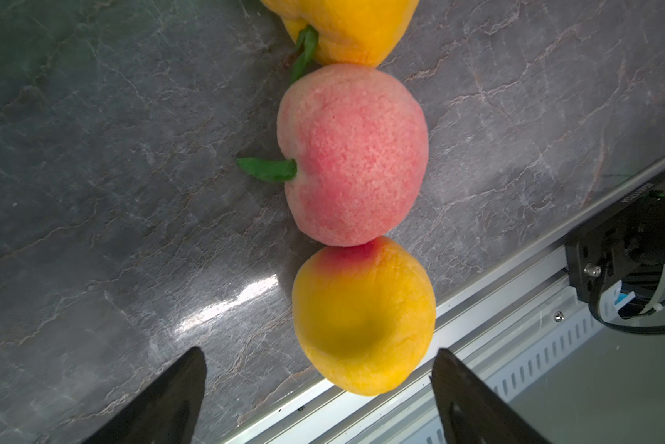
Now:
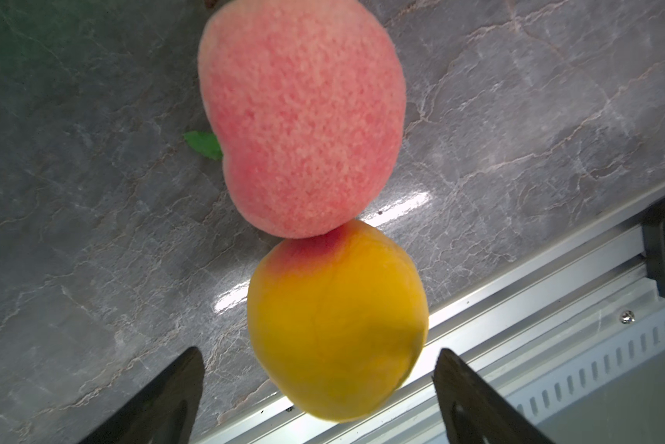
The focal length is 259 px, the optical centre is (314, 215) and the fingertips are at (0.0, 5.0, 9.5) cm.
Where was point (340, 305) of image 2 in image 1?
[383, 296]
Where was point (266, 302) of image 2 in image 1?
[321, 297]
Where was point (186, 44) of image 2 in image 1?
[245, 87]
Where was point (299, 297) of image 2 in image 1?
[351, 291]
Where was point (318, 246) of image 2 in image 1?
[358, 253]
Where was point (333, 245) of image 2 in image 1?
[370, 252]
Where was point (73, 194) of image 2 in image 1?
[130, 205]
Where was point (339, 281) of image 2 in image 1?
[380, 279]
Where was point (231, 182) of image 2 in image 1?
[314, 201]
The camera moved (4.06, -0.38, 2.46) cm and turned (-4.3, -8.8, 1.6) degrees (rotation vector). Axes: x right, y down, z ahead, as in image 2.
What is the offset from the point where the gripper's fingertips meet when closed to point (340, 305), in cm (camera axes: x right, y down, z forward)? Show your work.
In image 1: (383, 296)
Lens distortion: small
With the camera's turn undone = (383, 296) rotated by (4.3, 8.8, -1.6) degrees = (428, 276)
Parallax in x = 428 - 340 = 88 px
Pixels from centre = 428 - 314 = 114 px
Depth = (focal length · move right - pixels from centre · move ahead) / parallax = (259 · 4.06 - 114 · 2.46) / 88 = (1051.54 - 280.44) / 88 = 771.1 / 88 = 8.8 cm
Right of the camera ≈ 0.9 cm
Down from the camera ≈ 2.8 cm
From the fingertips = (right, down, depth) - fingertips = (0.9, 2.8, 8.8) - (0.0, 5.0, 9.5) = (0.9, -2.2, -0.7) cm
Between the fingers? no
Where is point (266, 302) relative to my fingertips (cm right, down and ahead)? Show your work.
In image 1: (321, 297)
Lens distortion: small
With the camera's turn undone = (321, 297) rotated by (4.3, 8.8, -1.6) degrees = (363, 276)
Parallax in x = 363 - 266 = 97 px
Pixels from centre = 363 - 314 = 49 px
Depth = (focal length · move right - pixels from centre · move ahead) / parallax = (259 · 4.06 - 49 · 2.46) / 97 = (1051.54 - 120.54) / 97 = 931 / 97 = 9.6 cm
Right of the camera ≈ -1.8 cm
Down from the camera ≈ 3.0 cm
From the fingertips = (right, down, depth) - fingertips = (-1.8, 3.0, 9.6) - (0.0, 5.0, 9.5) = (-1.8, -2.0, 0.1) cm
Between the fingers? maybe
